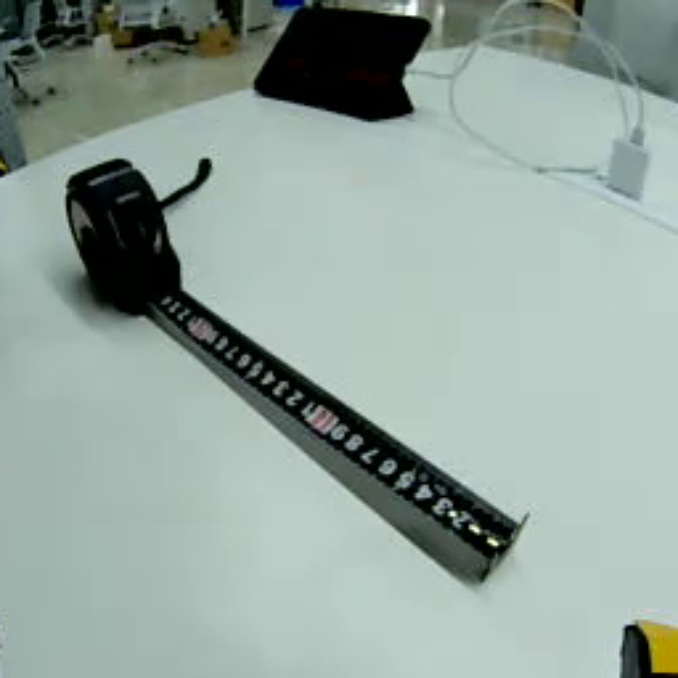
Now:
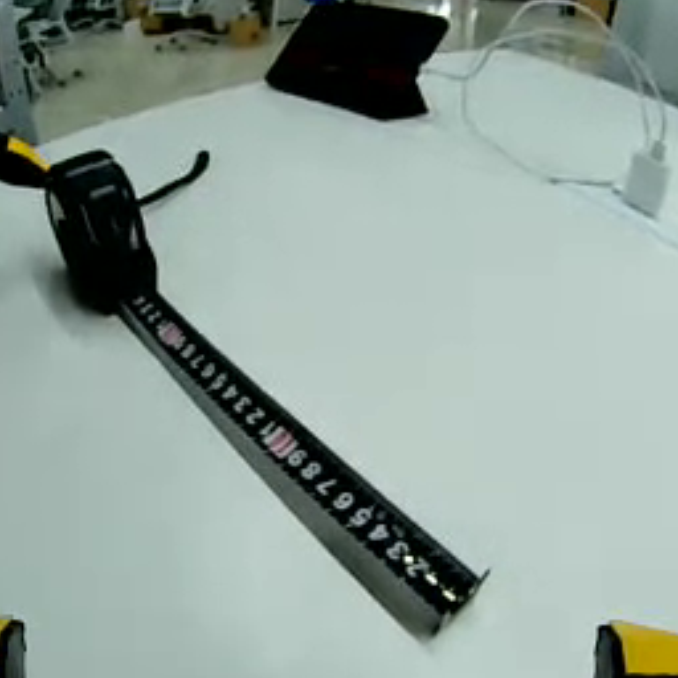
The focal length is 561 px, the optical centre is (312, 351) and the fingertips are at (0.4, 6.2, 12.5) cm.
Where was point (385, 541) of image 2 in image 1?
[430, 499]
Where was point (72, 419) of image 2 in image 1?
[114, 414]
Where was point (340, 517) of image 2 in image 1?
[387, 481]
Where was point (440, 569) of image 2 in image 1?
[483, 519]
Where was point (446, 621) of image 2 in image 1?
[493, 564]
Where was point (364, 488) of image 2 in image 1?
[405, 454]
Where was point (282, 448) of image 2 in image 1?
[324, 425]
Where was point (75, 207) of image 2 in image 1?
[102, 214]
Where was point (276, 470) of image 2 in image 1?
[321, 444]
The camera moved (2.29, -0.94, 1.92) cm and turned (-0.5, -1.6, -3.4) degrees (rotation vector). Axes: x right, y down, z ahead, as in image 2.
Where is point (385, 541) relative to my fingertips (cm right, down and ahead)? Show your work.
Match in image 1: (430, 499)
Lens distortion: small
With the camera's turn undone = (430, 499) rotated by (0.5, 1.6, 3.4) degrees = (437, 502)
Disparity in x = 437 - 385 = 52 px
Pixels from centre = 437 - 312 = 125 px
Depth = (focal length × move right - pixels from centre × move ahead) / disparity = (561 × 2.29 - 125 × 1.92) / 52 = (1284.69 - 240) / 52 = 1044.69 / 52 = 20.1 cm
Right of the camera ≈ 2.7 cm
Down from the camera ≈ 7.1 cm
From the fingertips = (right, down, depth) - fingertips = (2.7, 7.1, 20.1) - (0.4, 6.2, 12.5) = (2.3, 0.9, 7.6) cm
Would closing now pinch that exact spot? no
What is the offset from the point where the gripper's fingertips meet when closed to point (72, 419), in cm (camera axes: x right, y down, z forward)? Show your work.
Match in image 1: (114, 414)
Lens distortion: too large to triangulate
Depth ≈ 25.8 cm
Right of the camera ≈ -11.8 cm
Down from the camera ≈ 3.4 cm
From the fingertips = (right, down, depth) - fingertips = (-11.8, 3.4, 25.8) - (0.4, 6.2, 12.5) = (-12.2, -2.8, 13.3) cm
Would closing now pinch that exact spot? no
